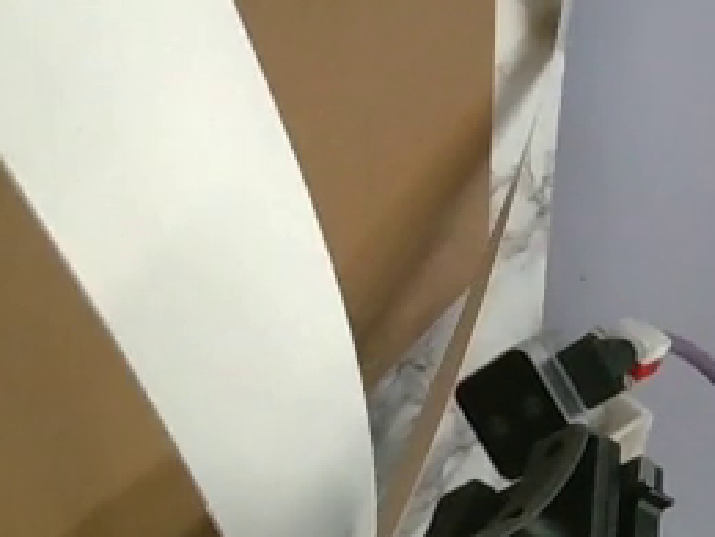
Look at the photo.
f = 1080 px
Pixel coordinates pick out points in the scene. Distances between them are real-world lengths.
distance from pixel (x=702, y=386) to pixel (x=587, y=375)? 21.6 centimetres
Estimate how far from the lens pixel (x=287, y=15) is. 30.2 centimetres
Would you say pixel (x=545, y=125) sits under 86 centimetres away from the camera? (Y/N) Y
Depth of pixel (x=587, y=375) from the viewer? 36.4 centimetres
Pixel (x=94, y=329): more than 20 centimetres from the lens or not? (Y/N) Y
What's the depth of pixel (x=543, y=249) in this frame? 53.8 centimetres
